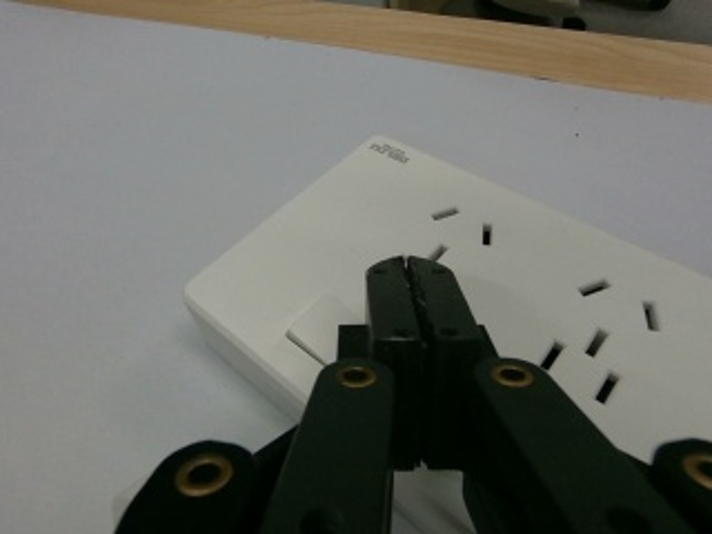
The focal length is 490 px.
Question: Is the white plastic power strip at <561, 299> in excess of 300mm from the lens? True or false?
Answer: false

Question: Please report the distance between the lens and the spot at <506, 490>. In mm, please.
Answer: Roughly 61mm.

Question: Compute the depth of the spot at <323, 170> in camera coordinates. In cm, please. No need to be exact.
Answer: Approximately 19cm.

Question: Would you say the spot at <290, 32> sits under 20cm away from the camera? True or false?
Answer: false

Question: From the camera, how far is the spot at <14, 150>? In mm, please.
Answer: The camera is 223mm from the spot at <14, 150>.

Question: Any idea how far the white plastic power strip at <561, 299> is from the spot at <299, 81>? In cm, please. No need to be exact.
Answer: About 18cm, straight-line.

